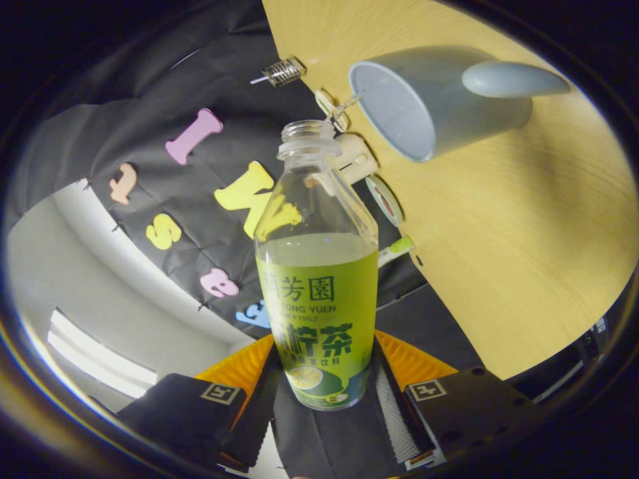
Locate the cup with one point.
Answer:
(427,100)

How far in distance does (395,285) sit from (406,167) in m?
0.924

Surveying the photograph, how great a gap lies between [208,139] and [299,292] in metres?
0.906

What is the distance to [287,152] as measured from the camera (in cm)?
9.6

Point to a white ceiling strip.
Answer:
[93,366]

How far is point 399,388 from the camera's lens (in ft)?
0.209

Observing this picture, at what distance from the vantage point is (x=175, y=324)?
5.274 ft

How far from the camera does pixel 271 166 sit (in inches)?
31.02

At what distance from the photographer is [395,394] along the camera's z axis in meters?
0.060

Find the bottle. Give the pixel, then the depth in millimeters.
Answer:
(317,279), 83 millimeters

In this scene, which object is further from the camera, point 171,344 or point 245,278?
point 171,344

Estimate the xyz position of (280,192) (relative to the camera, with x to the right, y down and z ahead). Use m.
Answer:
(-0.018, -0.024, 0.094)

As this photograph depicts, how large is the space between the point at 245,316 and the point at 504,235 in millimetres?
1535

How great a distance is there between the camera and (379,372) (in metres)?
0.089

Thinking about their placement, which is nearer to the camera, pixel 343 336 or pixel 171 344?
pixel 343 336

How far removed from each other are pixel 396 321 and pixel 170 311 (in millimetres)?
1956

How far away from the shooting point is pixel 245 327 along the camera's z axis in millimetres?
1459

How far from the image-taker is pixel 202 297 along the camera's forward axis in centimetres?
125.9

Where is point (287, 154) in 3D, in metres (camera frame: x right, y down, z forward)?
(-0.016, -0.048, 0.097)

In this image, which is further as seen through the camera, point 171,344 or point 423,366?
point 171,344
